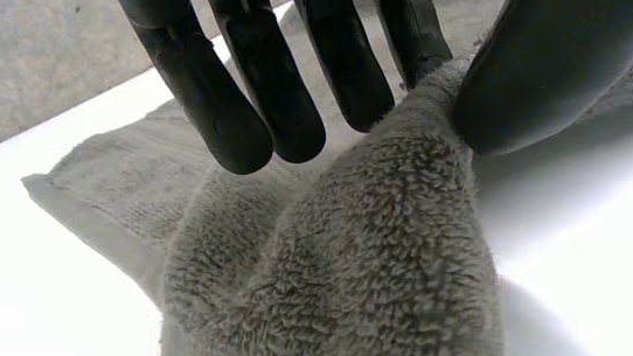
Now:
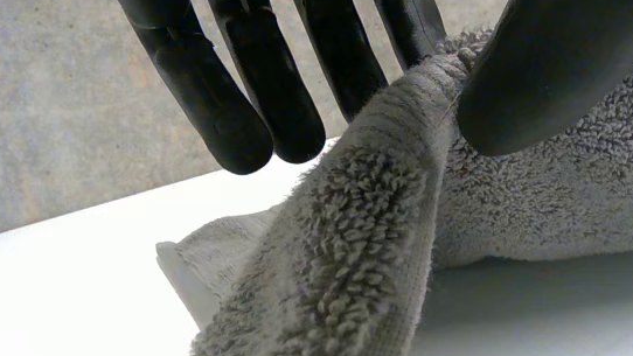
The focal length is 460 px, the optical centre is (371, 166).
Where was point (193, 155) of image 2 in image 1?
[56, 87]
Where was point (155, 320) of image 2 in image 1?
[38, 250]
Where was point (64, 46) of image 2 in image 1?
out of view
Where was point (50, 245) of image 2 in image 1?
out of view
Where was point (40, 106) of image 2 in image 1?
out of view
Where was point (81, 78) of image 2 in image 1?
out of view
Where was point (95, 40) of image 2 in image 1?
out of view
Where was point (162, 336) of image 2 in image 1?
[47, 262]
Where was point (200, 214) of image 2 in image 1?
[76, 143]
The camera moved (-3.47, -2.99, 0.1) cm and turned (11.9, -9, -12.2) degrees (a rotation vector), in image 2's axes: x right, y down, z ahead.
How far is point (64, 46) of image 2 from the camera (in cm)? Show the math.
Same point in image 1: out of view, so can't triangulate
Estimated depth ≈ 54.3 cm
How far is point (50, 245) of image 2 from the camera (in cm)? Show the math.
Same point in image 1: out of view, so can't triangulate
Estimated depth ≈ 47.8 cm
